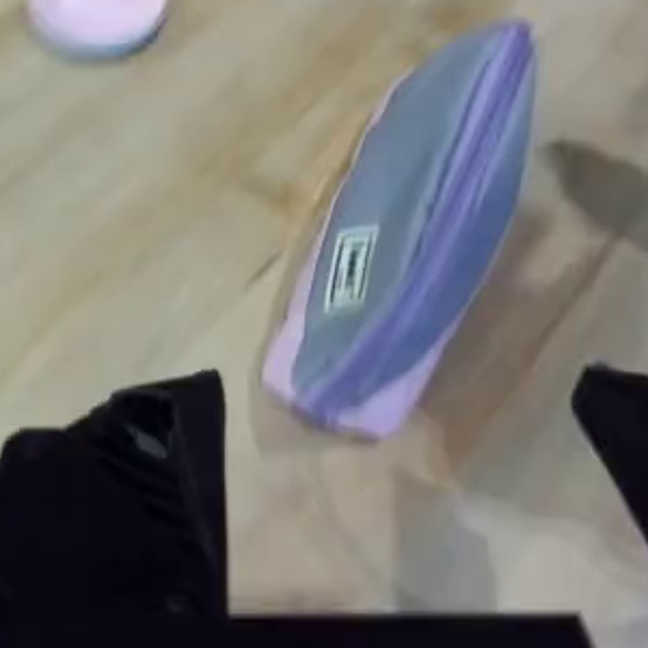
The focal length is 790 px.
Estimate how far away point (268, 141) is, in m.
0.445
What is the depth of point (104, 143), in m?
0.434
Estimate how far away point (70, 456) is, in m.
0.135
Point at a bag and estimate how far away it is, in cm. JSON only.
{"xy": [413, 232], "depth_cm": 31.7}
